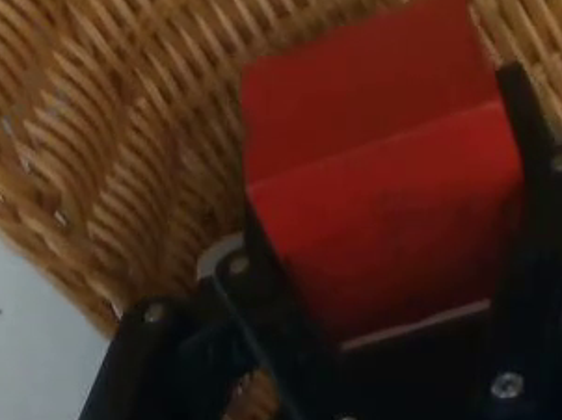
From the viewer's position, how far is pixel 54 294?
1.144 ft

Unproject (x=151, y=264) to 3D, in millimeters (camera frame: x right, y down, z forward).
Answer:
(-34, 14, 292)

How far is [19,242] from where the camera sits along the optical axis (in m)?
0.27

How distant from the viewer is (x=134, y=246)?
11.38 inches

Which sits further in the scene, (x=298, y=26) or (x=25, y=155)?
(x=298, y=26)

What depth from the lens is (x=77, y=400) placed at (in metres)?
0.37

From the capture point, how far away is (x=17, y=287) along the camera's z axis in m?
0.35

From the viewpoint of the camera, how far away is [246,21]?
0.975ft

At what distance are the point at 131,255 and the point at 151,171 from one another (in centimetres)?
2.8

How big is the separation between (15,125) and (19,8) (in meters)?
0.03

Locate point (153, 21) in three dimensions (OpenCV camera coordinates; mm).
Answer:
(-33, -48, 294)

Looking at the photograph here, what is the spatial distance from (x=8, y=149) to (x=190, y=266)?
6.3 centimetres

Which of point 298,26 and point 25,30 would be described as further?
point 298,26

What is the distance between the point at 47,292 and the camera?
0.35 meters

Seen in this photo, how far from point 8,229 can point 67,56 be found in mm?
49

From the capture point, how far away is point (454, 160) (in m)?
0.18
